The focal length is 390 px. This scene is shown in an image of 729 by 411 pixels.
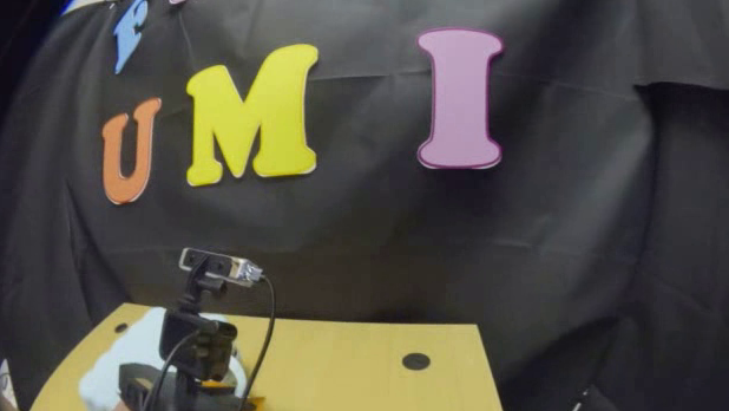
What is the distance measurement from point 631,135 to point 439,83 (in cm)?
43.1

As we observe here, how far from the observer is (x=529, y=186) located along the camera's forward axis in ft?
2.493

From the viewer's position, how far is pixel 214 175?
0.840 metres

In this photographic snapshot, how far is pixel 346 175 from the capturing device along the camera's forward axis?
2.644 ft

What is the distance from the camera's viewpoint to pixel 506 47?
28.11 inches

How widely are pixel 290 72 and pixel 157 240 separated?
52.2cm

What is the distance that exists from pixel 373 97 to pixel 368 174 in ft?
0.595

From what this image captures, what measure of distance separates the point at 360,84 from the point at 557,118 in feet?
1.326

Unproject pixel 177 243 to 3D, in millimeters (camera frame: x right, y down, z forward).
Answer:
(-453, 74, 863)

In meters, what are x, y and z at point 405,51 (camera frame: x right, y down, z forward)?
(0.068, -0.367, 0.745)

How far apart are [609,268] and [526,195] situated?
0.938 feet

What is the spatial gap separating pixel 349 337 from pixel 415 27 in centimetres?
76.4

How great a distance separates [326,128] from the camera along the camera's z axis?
796 mm

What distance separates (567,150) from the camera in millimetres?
736

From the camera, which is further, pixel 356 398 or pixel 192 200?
pixel 192 200

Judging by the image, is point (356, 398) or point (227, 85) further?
point (227, 85)

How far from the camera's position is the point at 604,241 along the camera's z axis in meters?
0.748

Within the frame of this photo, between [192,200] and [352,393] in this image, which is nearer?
[352,393]

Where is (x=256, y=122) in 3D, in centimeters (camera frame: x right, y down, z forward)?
(-23.3, -21.6, 81.1)

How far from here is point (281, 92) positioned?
2.606 feet

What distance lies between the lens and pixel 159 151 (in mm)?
823
